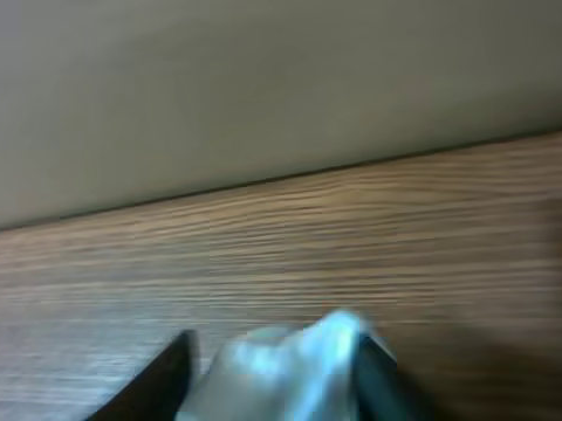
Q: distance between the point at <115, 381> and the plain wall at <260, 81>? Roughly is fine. 5 inches.
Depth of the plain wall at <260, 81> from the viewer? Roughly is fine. 4 inches.
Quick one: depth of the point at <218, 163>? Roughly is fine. 6 inches.
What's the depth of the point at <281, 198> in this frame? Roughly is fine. 6 inches.
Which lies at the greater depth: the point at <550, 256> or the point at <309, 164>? The point at <309, 164>.
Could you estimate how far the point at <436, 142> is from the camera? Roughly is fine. 6 inches.
